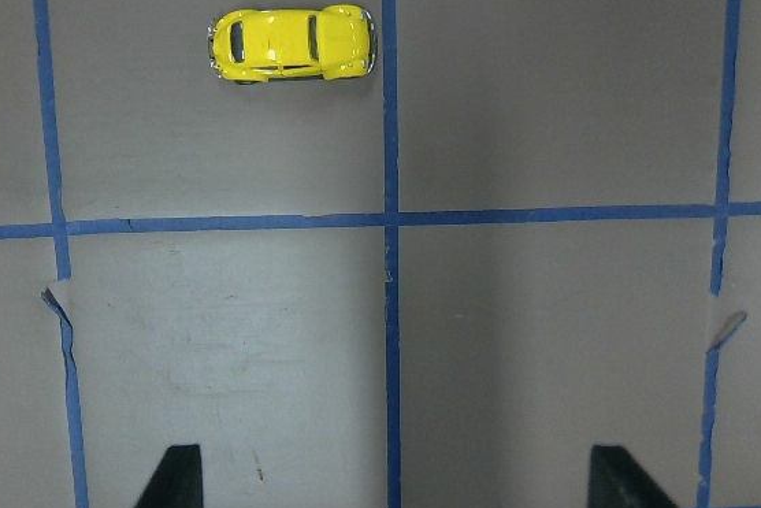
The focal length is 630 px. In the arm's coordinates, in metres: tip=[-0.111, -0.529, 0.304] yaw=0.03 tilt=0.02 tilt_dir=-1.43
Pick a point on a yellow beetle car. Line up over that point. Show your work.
Yellow beetle car: at (330, 43)
Where the gripper would land: (357, 258)
Error right in the picture ≈ -0.018 m
Error up in the picture ≈ 0.150 m
Picture right, in the arm's axes = (cos(yaw), sin(yaw)) = (cos(0.03), sin(0.03)) = (1.000, 0.030)
Picture up, in the arm's axes = (-sin(yaw), cos(yaw)) = (-0.030, 1.000)
Move = error right × picture right + error up × picture up = -0.018 × (1.000, 0.030) + 0.150 × (-0.030, 1.000) = (-0.022, 0.149) m
Target = tip + move = (-0.111, -0.529) + (-0.022, 0.149) = (-0.133, -0.380) m
Length of the move = √((-0.022)² + 0.149²) = 0.151 m
Already lined up (within 0.02 m)? 0.151 ≥ 0.02, so no
